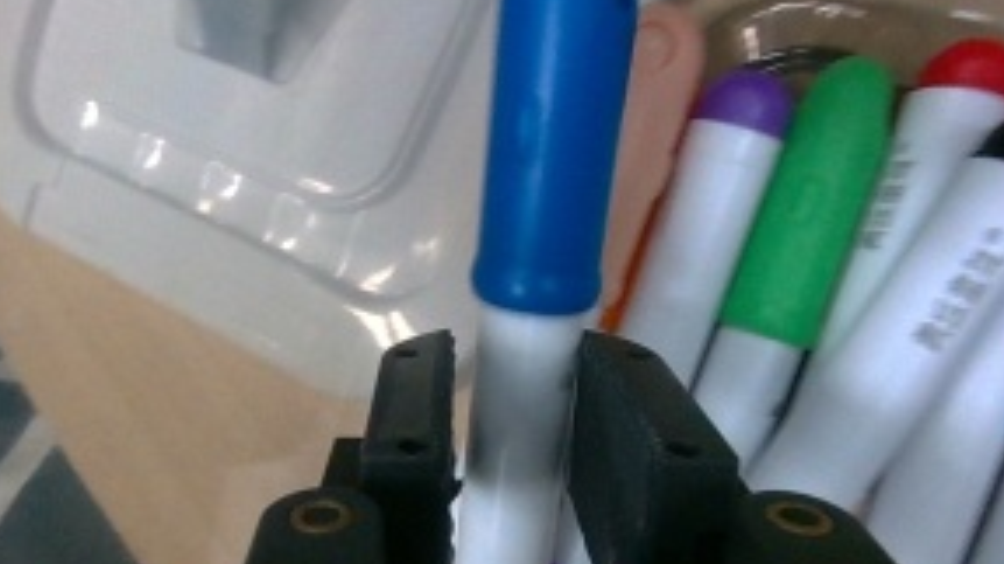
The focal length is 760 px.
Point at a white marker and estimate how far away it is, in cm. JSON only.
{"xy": [876, 376], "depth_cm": 11.3}
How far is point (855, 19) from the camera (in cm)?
13.7
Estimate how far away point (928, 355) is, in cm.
10.9
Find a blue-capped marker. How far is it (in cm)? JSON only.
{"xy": [568, 29], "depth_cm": 8.5}
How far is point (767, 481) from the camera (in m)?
0.125
